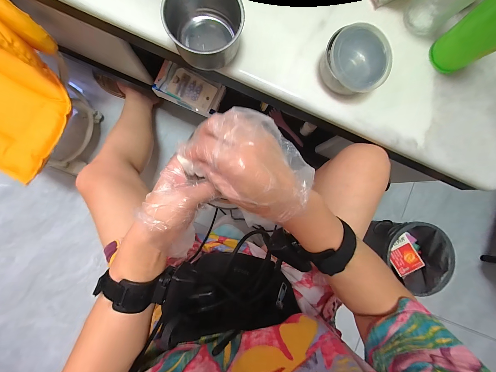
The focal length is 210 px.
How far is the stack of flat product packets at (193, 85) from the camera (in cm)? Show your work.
Endpoints: (157, 75), (219, 104)
Real size ≈ 19.1 cm
Size in pixels = √((219 − 157)² + (104 − 75)²) = 68 px
Distance = focal length × real size ÷ size in pixels = 210 × 19.1 ÷ 68 = 59.0 cm
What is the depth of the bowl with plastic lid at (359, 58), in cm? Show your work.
Endpoints: (320, 59), (392, 59)
Real size ≈ 11.6 cm
Size in pixels = 392 − 320 = 72 px
Distance = focal length × real size ÷ size in pixels = 210 × 11.6 ÷ 72 = 33.8 cm
